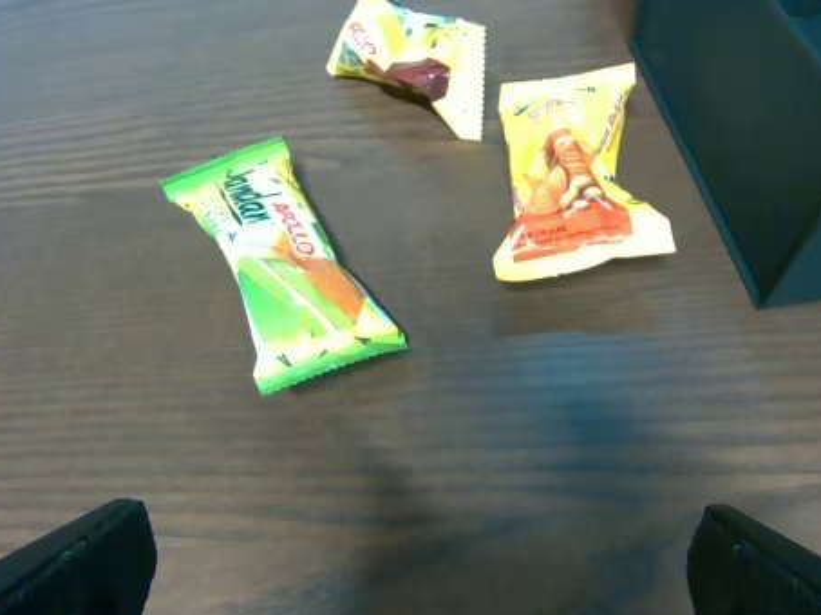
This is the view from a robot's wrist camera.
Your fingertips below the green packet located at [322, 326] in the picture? Yes.
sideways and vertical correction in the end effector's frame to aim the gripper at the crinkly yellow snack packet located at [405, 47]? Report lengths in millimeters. The gripper should go 5 millimeters to the left and 69 millimeters up.
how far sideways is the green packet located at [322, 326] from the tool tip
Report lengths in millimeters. About 33 millimeters to the left.
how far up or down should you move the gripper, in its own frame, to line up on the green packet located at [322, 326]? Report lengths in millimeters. The up/down move of the end effector in its own frame that lines it up with the green packet located at [322, 326] is 21 millimeters down.
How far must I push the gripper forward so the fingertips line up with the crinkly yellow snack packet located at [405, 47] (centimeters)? Close to 25.2 centimeters.
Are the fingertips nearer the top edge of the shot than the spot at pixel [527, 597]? Yes.
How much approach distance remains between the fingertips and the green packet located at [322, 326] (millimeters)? That'd be 120 millimeters.
